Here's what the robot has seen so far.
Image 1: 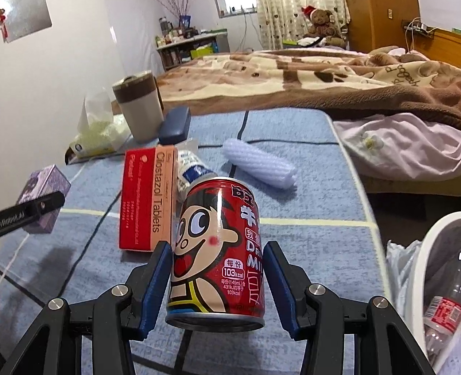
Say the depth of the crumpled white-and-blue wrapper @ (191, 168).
Its depth is about 0.239 m.
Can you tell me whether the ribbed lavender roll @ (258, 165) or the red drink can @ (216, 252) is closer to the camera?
The red drink can sits closer.
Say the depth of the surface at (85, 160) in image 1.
The surface at (85, 160) in image 1 sits about 0.427 m away.
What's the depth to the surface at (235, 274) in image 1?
Somewhere near 0.095 m.
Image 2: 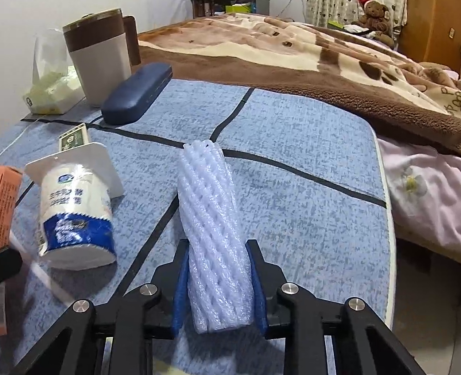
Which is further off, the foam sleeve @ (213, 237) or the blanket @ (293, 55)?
Looks like the blanket.
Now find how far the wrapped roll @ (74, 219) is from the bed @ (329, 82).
Just about 0.486 m.
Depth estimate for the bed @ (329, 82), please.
0.403 m.
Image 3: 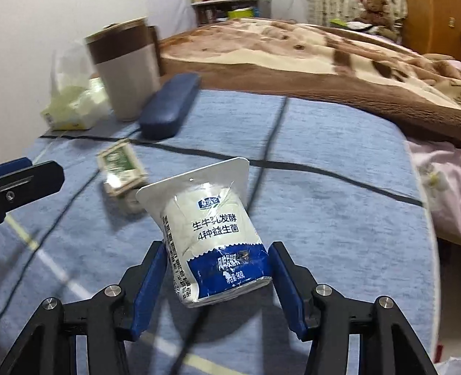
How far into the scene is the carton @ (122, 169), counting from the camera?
Somewhere near 0.162 m.
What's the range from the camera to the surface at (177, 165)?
The surface at (177, 165) sits about 0.205 m away.
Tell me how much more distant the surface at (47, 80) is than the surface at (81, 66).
Something like 0.596 m.
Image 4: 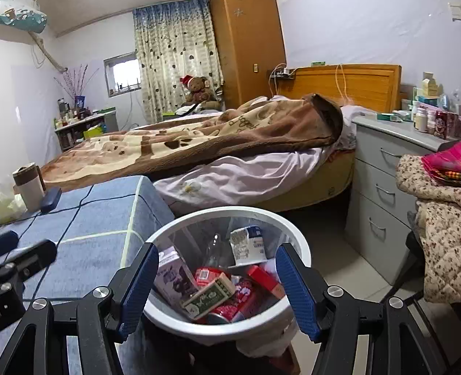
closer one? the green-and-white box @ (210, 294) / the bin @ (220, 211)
The nearer one is the green-and-white box.
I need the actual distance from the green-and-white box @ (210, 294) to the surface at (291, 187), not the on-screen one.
About 0.563 m apart.
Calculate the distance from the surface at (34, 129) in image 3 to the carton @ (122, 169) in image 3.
I'd say 1.270 m.
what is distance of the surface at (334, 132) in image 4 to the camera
Depth: 0.804 m.
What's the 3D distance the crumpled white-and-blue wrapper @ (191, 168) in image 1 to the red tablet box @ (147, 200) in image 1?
Around 0.059 m, point to point.
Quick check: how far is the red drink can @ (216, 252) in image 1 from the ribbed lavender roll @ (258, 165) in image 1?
Roughly 0.175 m in a straight line.
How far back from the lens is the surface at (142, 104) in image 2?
It's 0.232 m away.
